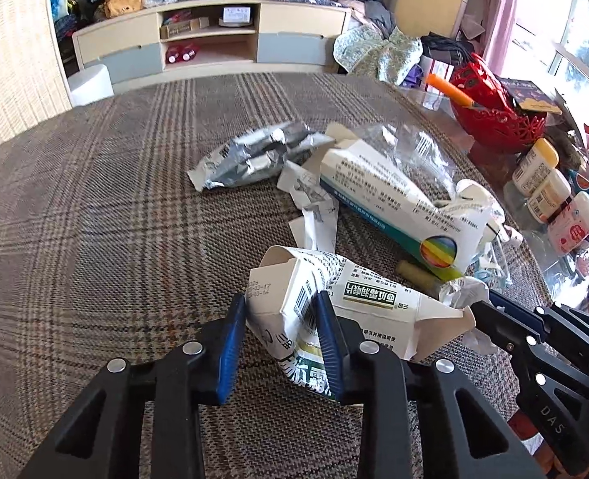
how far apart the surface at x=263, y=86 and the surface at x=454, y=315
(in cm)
36 centimeters
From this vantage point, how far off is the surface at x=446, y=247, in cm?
15 centimeters
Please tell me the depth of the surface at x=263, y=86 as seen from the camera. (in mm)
320 millimeters
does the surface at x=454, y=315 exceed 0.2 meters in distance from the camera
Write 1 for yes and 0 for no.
0
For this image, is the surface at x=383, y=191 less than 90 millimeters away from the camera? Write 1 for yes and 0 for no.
0
